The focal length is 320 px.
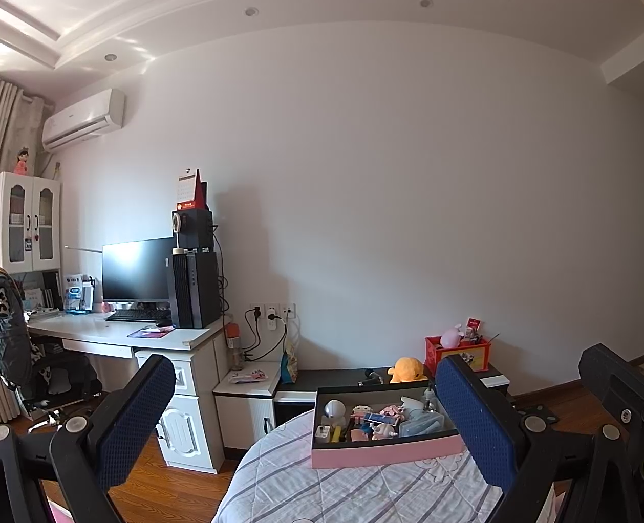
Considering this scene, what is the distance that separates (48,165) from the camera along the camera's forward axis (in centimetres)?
183.3

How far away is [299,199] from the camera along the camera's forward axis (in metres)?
1.73

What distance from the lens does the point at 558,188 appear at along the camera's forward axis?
164.6 cm

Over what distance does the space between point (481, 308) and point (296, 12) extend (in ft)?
7.10

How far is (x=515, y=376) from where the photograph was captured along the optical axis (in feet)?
5.54

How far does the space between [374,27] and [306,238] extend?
151.8 centimetres

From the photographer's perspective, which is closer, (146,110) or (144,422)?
(144,422)

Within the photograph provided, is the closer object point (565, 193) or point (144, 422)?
point (144, 422)

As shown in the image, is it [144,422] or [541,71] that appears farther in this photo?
[541,71]

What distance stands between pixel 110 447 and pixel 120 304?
6.943 ft

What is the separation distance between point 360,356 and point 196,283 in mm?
977

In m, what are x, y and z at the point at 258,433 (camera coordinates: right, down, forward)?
(-0.307, 0.857, 1.380)

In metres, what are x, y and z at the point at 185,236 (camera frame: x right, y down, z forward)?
(-0.679, -0.126, 1.464)

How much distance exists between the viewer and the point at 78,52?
1.34 m

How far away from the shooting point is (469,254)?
1690 mm

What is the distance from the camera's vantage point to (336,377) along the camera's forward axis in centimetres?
161.4

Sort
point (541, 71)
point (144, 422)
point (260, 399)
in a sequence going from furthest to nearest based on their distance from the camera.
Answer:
1. point (541, 71)
2. point (260, 399)
3. point (144, 422)

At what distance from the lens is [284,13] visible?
1.54m

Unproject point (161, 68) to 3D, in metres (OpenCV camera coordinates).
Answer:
(-1.137, -1.410, 1.755)

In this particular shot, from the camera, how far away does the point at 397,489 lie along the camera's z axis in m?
0.40

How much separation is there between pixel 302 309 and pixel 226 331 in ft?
1.43

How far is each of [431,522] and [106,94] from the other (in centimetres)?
261.5

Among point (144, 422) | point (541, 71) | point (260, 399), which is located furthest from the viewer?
point (541, 71)
